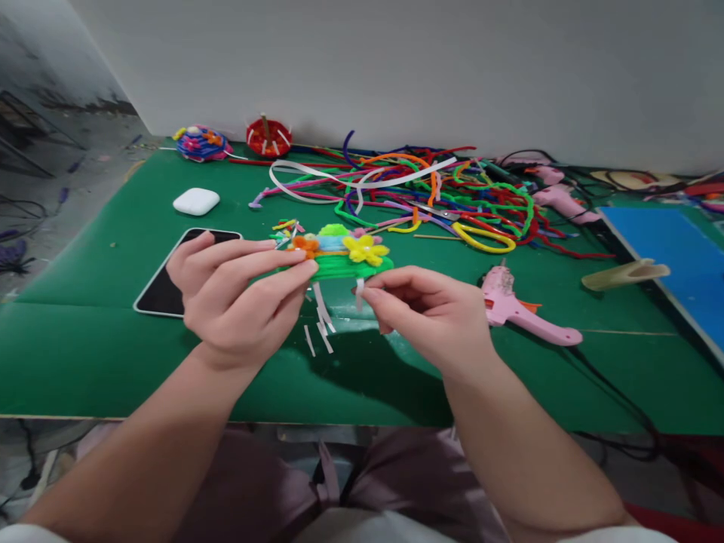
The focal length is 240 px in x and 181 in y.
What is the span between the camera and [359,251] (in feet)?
0.468

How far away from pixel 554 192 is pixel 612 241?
139 mm

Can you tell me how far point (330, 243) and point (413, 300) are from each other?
7.5cm

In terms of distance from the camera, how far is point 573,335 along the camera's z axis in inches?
11.49

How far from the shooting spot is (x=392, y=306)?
0.139 m

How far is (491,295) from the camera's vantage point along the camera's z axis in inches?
12.10

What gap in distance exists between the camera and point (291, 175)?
42.6 cm

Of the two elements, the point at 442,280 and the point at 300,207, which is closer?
the point at 442,280

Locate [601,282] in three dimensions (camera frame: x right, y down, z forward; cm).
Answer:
(31.6, 1.9, 35.8)

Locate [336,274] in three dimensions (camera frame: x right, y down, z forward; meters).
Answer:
(-0.015, 0.002, 0.136)

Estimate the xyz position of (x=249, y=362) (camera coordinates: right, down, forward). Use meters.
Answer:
(-0.072, 0.077, 0.143)

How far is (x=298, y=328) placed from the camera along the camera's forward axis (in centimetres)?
25.5

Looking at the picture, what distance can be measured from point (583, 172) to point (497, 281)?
47.2 cm

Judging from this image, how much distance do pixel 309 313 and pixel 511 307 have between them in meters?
0.235

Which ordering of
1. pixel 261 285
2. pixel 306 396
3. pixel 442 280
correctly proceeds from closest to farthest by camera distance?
pixel 261 285, pixel 442 280, pixel 306 396

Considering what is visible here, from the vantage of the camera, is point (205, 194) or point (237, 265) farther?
point (205, 194)

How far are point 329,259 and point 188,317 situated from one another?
0.086m

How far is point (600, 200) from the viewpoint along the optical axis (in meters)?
0.501

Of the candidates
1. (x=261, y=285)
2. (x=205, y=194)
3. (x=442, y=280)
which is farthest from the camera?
(x=205, y=194)

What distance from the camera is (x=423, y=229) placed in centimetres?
38.2

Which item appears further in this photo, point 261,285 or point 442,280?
point 442,280

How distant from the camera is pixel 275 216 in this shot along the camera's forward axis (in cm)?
34.5

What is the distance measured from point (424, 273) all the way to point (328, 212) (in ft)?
0.885
